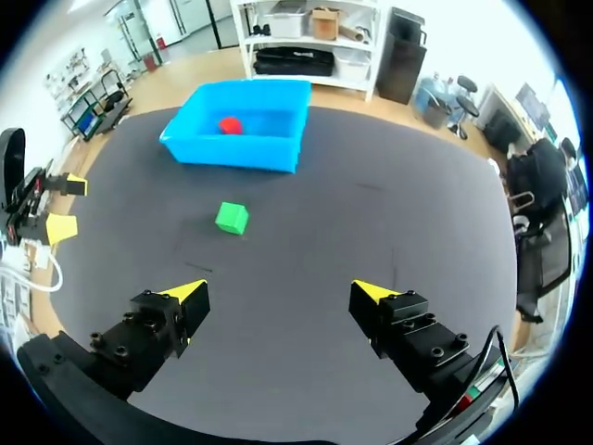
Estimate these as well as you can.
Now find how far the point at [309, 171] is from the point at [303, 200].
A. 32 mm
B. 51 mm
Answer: B
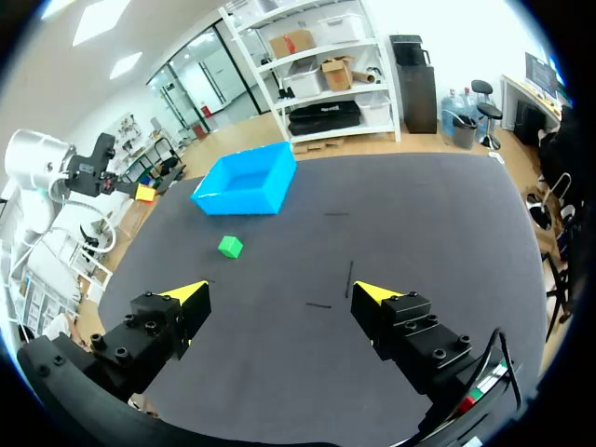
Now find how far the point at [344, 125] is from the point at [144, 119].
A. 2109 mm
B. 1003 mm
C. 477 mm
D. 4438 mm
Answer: D
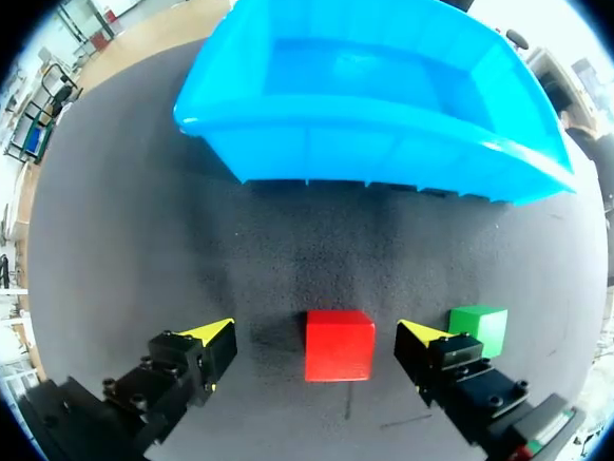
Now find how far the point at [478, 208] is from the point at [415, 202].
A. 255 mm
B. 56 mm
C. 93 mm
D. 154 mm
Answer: B
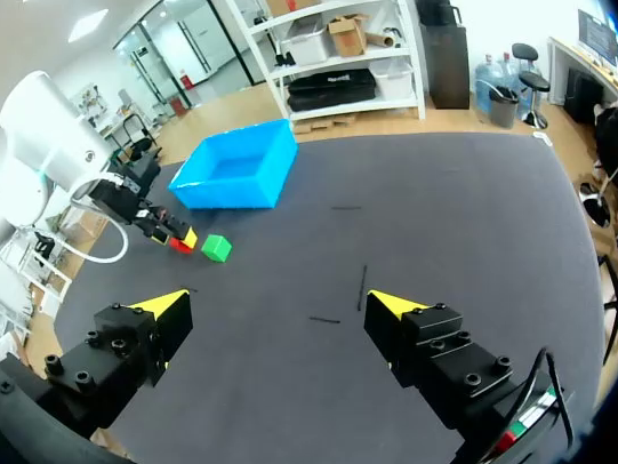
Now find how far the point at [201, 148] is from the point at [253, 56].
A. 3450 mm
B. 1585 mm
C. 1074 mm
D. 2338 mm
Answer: A
